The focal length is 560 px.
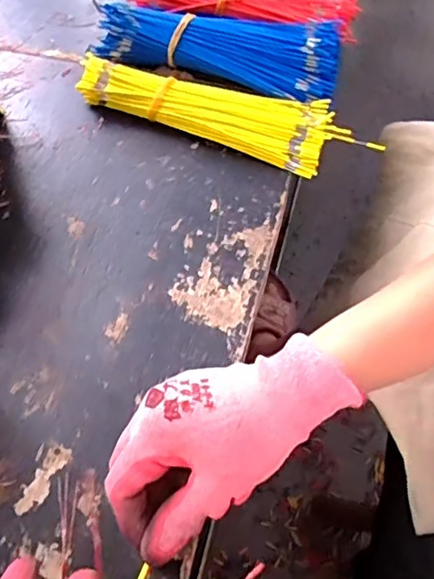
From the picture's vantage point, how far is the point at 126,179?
1.599 feet

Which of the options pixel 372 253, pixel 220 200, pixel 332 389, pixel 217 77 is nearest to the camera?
pixel 332 389

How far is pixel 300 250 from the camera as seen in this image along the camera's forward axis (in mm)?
1080

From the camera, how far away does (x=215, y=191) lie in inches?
18.65

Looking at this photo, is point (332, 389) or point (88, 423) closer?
point (332, 389)

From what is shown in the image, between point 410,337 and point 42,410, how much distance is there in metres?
0.243

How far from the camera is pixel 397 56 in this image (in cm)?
118.1

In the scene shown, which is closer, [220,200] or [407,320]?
[407,320]

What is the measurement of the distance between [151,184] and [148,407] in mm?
228

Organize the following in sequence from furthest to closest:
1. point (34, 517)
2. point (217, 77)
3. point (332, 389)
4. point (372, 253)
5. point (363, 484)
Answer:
point (363, 484), point (372, 253), point (217, 77), point (34, 517), point (332, 389)

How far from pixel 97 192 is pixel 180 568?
0.291m

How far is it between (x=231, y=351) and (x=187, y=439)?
11.3 centimetres

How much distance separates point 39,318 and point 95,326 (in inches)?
1.77

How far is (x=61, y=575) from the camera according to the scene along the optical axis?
1.136 feet

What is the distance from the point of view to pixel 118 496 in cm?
31.4

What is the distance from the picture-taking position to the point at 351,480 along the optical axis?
900 mm

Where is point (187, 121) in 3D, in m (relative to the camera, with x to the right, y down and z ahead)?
(-0.028, -0.155, 0.493)

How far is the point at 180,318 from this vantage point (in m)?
0.423

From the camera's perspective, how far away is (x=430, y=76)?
1192 millimetres

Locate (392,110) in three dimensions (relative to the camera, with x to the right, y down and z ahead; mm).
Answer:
(402, -423, 1292)

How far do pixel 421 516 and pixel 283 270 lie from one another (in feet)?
2.078

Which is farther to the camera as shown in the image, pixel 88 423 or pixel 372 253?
pixel 372 253

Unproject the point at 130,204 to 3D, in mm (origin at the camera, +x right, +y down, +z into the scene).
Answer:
(-76, -76, 476)
